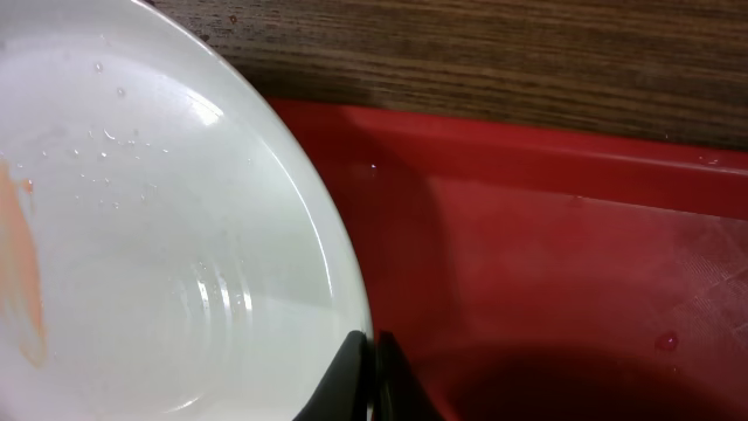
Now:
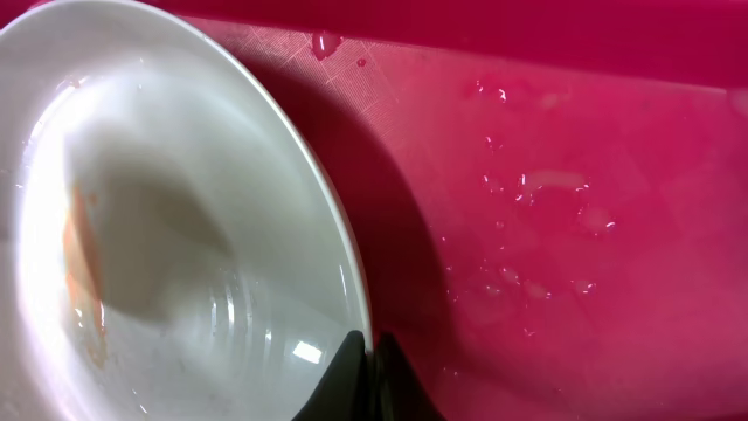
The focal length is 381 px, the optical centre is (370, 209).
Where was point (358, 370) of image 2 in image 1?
on the gripper
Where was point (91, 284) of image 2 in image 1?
out of view
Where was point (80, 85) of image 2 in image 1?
out of view
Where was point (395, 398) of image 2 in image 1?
on the gripper
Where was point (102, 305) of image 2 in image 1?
out of view
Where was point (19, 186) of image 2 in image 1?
out of view
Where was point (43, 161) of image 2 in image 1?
out of view
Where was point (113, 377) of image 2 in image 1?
out of view
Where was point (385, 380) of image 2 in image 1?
on the gripper
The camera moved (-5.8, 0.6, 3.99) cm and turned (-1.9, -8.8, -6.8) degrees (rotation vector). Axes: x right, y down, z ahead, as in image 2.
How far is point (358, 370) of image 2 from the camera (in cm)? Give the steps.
Match in image 1: it moves with the camera, so can't triangulate
Depth ≈ 7.2 cm
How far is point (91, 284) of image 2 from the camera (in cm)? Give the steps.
Match in image 1: out of view, so can't triangulate
Depth ≈ 14.3 cm
